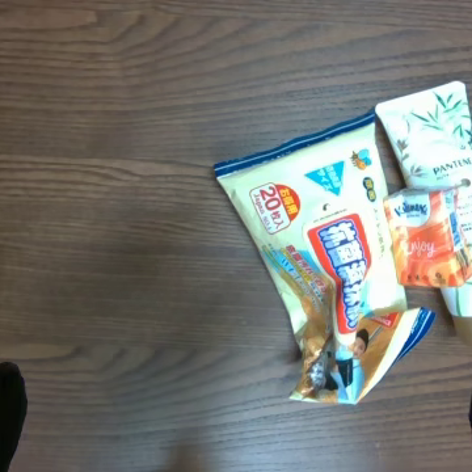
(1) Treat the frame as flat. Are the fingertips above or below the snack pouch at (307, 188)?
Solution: Below.
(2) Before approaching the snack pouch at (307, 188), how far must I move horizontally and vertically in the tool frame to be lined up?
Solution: Right 52 mm, down 37 mm.
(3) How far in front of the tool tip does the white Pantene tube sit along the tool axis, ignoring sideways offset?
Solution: 281 mm.
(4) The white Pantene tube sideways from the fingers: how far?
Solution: Right 152 mm.
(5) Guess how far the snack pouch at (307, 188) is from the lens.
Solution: 325 mm.
